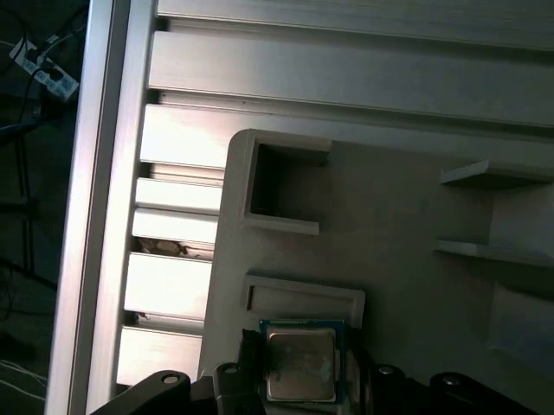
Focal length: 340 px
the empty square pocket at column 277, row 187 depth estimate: 17.2 cm
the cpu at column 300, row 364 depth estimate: 13.8 cm
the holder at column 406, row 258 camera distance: 17.0 cm
